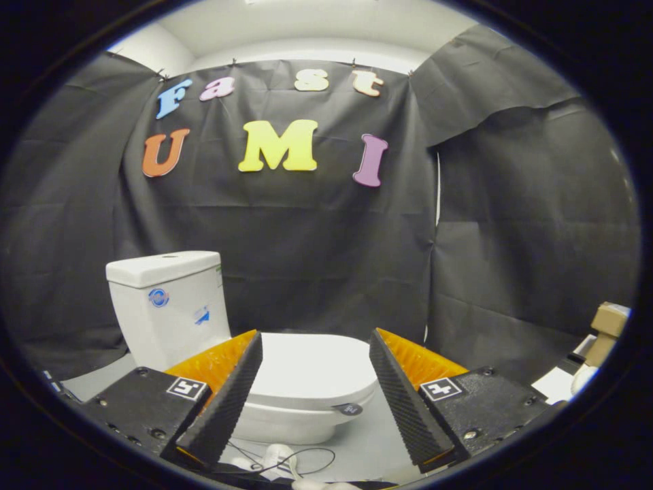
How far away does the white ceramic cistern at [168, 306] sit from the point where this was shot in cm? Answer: 35.3 centimetres
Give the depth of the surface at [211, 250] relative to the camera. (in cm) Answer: 104.4 centimetres
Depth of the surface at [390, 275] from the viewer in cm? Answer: 112.1 centimetres
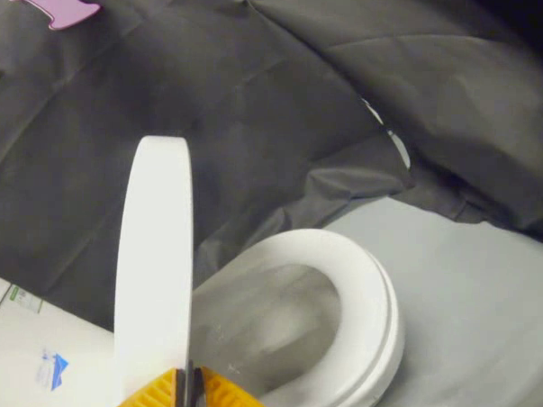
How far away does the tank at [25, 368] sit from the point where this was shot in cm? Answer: 23.7 centimetres
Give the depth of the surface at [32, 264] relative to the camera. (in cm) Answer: 71.5 centimetres
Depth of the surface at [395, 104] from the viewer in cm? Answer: 69.0 centimetres
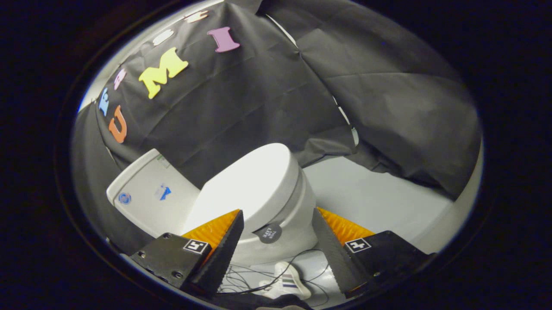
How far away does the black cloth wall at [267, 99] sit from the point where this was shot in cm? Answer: 86.2 centimetres
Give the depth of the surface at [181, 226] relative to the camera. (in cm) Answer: 33.9 centimetres
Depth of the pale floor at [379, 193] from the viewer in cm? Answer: 47.1 centimetres
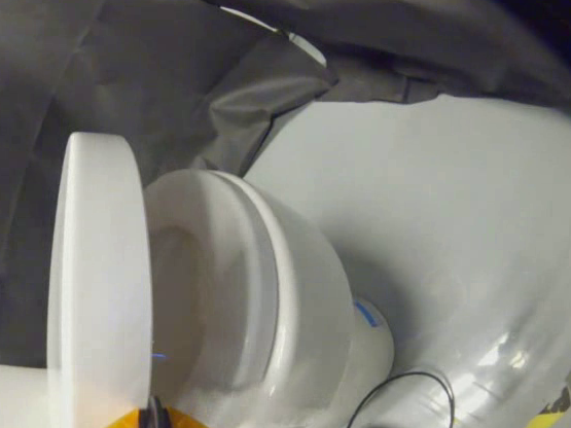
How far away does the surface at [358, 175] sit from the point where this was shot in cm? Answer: 67.3 centimetres
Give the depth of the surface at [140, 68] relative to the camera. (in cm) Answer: 74.6 centimetres
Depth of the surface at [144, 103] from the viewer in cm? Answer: 81.2 centimetres
